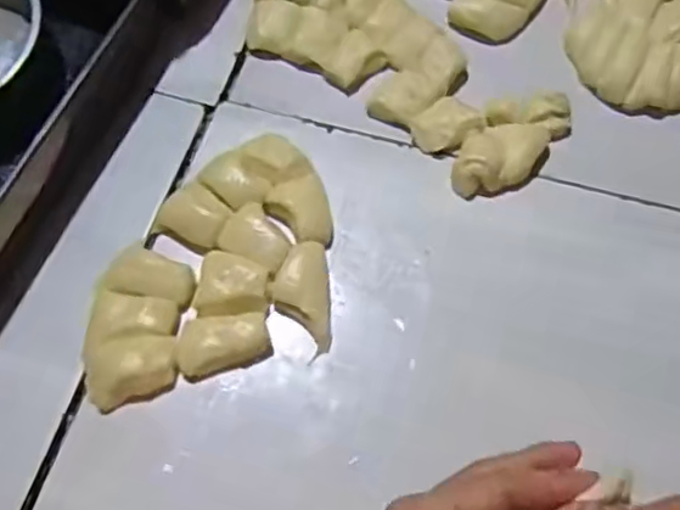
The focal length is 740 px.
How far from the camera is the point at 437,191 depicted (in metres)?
0.513

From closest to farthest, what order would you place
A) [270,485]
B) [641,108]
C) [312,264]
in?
[270,485] < [312,264] < [641,108]

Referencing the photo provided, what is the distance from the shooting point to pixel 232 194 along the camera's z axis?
49.2 cm

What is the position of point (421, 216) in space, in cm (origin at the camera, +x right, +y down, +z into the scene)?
(5.7, -2.7, 50.7)

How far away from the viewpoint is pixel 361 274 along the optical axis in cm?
48.7

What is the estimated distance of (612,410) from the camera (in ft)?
1.524

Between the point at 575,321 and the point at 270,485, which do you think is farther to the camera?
the point at 575,321

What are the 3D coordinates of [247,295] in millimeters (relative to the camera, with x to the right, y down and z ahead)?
(-57, 24, 468)

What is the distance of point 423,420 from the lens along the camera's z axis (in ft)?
1.495

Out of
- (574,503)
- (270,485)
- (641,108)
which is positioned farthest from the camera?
(641,108)

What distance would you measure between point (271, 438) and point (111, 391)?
0.098 meters

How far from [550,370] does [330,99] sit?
9.88 inches

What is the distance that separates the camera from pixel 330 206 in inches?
19.83

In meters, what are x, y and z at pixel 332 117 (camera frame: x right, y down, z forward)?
(-0.005, -0.102, 0.543)

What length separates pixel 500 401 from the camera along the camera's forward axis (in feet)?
1.521

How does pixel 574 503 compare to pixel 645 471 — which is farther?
pixel 645 471

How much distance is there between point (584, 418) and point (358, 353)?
0.489ft

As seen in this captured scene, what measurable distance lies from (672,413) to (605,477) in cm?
17.6

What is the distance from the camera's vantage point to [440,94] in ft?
1.753

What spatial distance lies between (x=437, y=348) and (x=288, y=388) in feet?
0.316

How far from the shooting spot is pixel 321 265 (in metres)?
0.482

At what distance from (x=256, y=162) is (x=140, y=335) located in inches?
5.27
